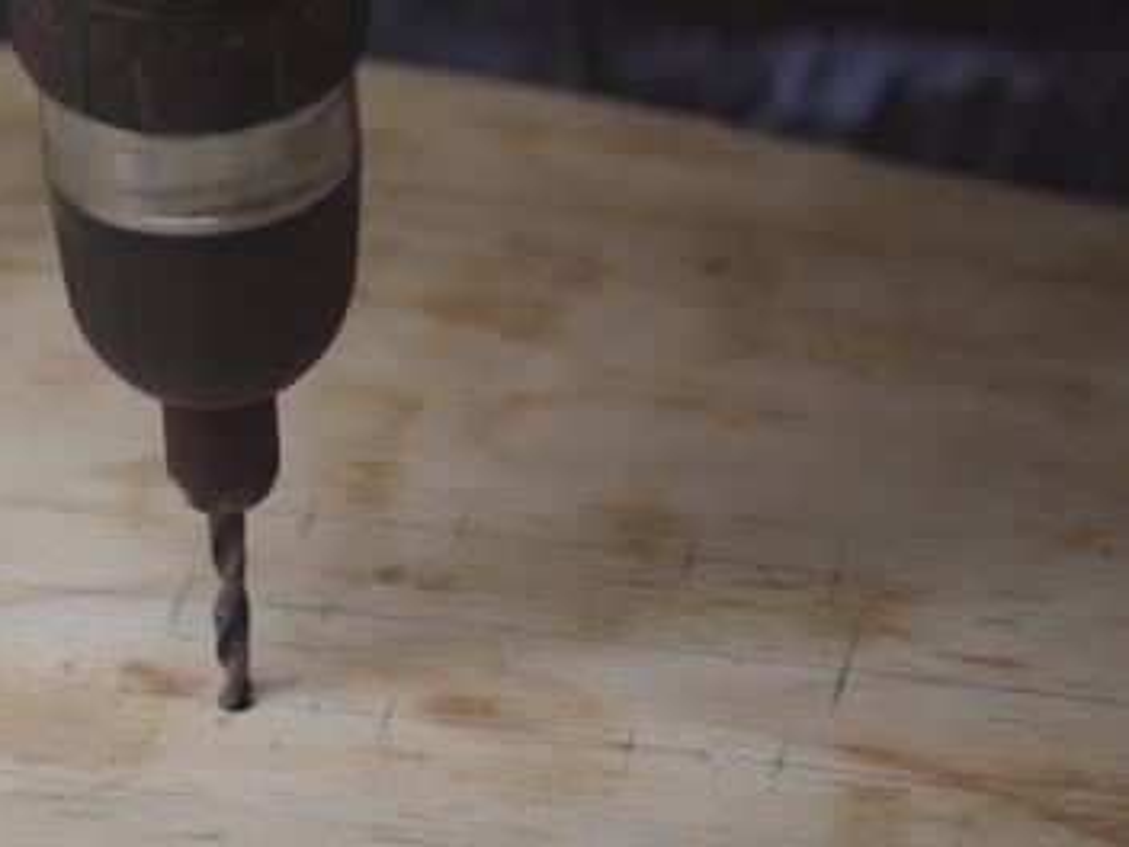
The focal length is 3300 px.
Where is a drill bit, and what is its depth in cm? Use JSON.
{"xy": [232, 611], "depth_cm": 53.0}
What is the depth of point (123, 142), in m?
0.45
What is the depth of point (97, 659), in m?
0.54
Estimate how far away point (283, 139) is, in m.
0.45
